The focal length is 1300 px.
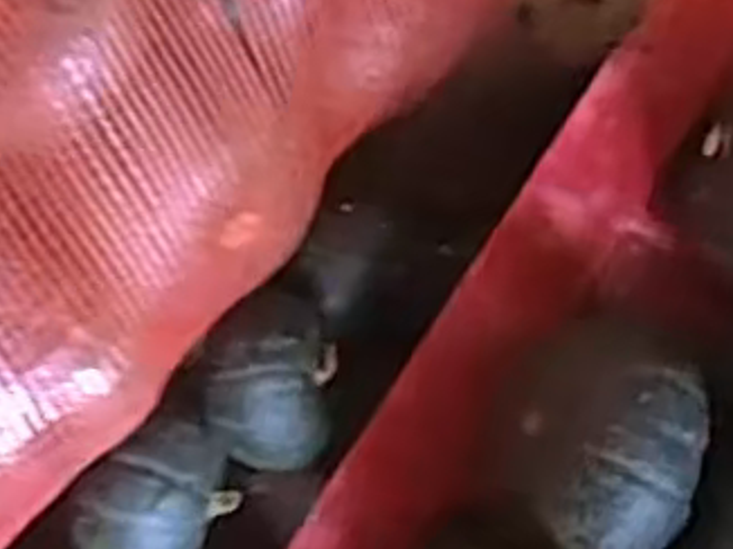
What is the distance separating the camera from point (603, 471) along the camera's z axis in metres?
0.517

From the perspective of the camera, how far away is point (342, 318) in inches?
24.18

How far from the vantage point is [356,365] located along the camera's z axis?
24.55 inches

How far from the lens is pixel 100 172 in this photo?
0.489m

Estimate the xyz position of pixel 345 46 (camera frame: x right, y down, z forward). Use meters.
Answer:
(-0.009, -0.099, 0.559)

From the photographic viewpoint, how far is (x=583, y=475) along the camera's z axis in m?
0.520

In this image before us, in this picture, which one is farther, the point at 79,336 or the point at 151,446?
the point at 151,446

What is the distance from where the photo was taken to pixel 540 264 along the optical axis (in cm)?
60.4

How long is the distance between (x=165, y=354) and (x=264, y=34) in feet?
0.444

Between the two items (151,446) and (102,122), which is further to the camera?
(151,446)

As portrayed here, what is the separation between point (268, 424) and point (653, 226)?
19.7 centimetres

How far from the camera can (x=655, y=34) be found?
596mm

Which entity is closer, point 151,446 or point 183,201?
point 183,201

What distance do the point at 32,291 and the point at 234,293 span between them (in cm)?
9.8

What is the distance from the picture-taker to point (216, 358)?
56.8cm

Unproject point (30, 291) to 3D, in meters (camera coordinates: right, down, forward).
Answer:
(-0.127, 0.007, 0.482)

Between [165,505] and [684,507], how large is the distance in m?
0.215

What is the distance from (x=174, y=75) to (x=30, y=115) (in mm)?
59

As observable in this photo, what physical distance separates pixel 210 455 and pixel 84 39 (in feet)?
0.645

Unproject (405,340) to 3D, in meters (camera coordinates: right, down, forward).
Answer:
(0.018, 0.031, 0.629)

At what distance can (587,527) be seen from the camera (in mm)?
522
